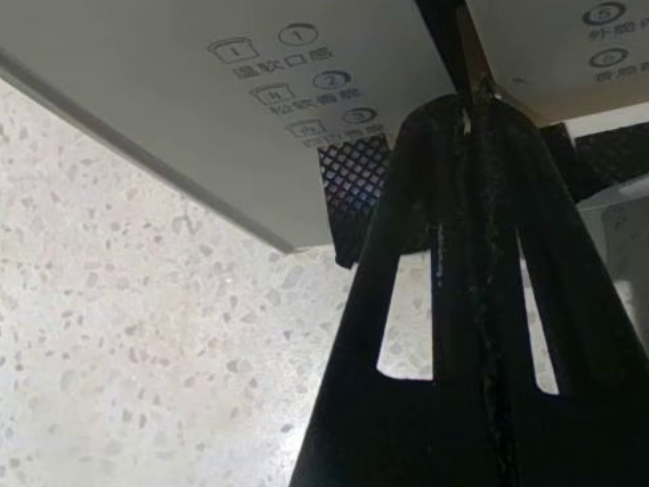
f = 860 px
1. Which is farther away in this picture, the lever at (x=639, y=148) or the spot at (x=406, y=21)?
the lever at (x=639, y=148)
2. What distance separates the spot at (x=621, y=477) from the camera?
7.4 cm
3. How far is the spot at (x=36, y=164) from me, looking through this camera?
27.2 cm
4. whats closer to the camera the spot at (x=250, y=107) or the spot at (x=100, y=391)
the spot at (x=250, y=107)
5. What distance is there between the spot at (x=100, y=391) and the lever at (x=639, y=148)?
17.1 cm
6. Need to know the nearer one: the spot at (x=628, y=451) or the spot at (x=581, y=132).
the spot at (x=628, y=451)
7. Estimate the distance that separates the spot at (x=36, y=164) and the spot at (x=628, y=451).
23.2 cm
